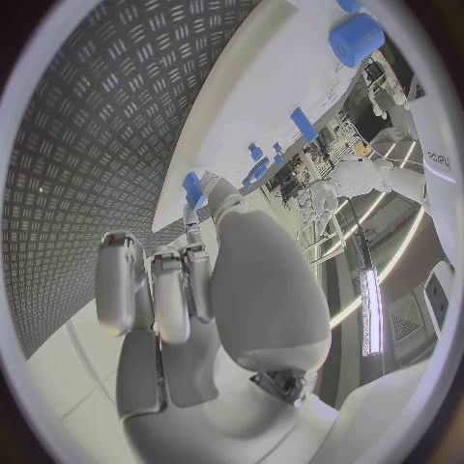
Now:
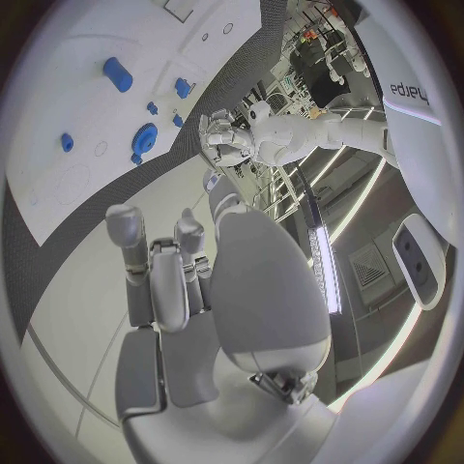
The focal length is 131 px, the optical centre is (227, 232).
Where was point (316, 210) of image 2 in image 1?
[367, 253]
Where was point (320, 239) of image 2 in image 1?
[369, 282]
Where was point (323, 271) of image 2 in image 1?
[370, 313]
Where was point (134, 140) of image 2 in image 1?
[253, 170]
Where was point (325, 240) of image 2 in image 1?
[374, 284]
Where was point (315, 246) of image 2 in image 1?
[365, 288]
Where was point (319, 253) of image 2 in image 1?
[368, 296]
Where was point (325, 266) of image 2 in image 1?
[372, 308]
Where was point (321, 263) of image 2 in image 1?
[369, 305]
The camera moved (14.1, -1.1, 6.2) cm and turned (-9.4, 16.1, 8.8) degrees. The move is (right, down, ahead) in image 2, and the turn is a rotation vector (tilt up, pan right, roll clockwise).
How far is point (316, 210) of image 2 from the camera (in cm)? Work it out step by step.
In image 1: (367, 253)
Lens distortion: too large to triangulate
Estimated depth ≈ 63.1 cm
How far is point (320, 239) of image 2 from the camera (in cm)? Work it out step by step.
In image 1: (369, 282)
Lens distortion: too large to triangulate
Estimated depth ≈ 58.1 cm
